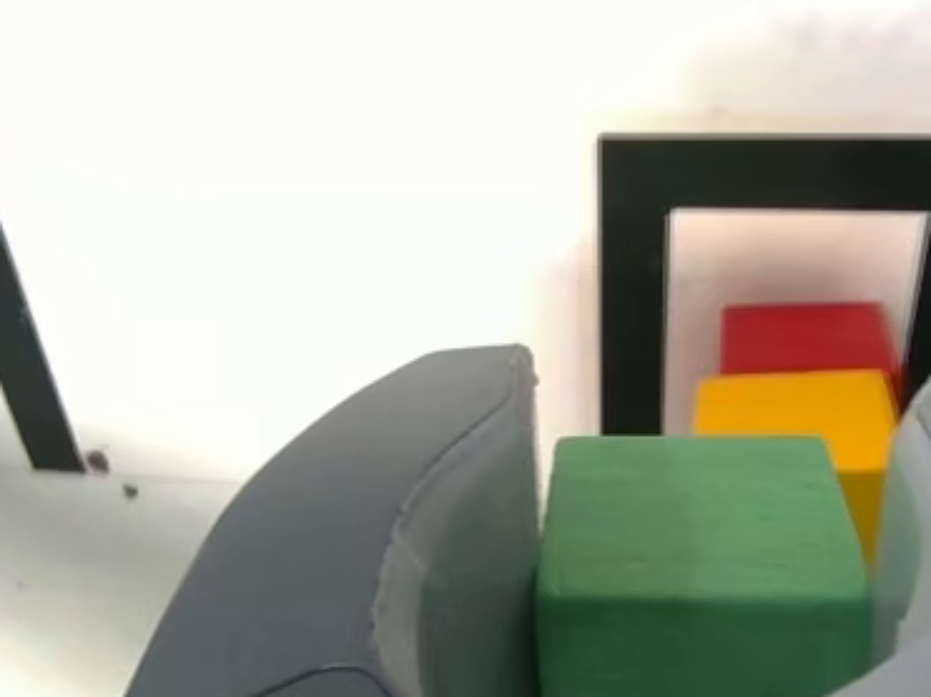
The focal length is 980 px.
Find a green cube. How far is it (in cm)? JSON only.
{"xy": [731, 618], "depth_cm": 11.2}
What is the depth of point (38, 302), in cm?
28.8
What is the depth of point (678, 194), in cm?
24.1
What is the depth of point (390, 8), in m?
0.229
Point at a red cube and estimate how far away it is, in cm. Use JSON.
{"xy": [816, 337], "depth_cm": 23.4}
